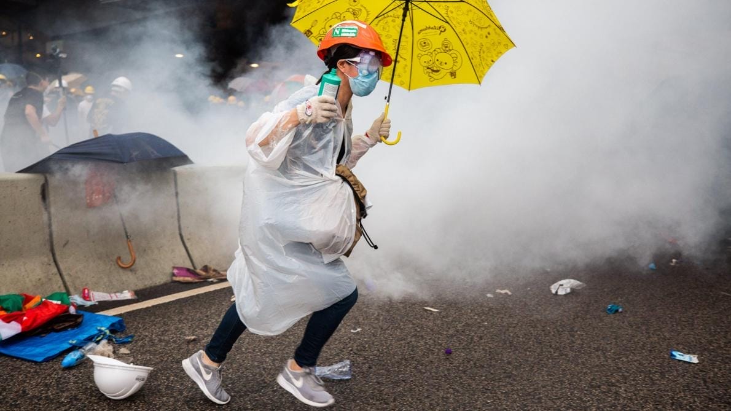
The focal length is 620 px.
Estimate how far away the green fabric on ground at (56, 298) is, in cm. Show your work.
Edge pixels: (45, 297), (70, 304)
Real size ~ 16.7 cm
Apparent size = sqrt((70 - 45)**2 + (304 - 297)**2) = 26 px
Distance = focal length * real size / apparent size = 620 * 16.7 / 26 = 398.2 cm
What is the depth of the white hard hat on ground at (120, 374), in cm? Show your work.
Edge pixels: (87, 355), (151, 371)
Real size ~ 27.5 cm
Apparent size = sqrt((151 - 87)**2 + (371 - 355)**2) = 66 px
Distance = focal length * real size / apparent size = 620 * 27.5 / 66 = 258.3 cm
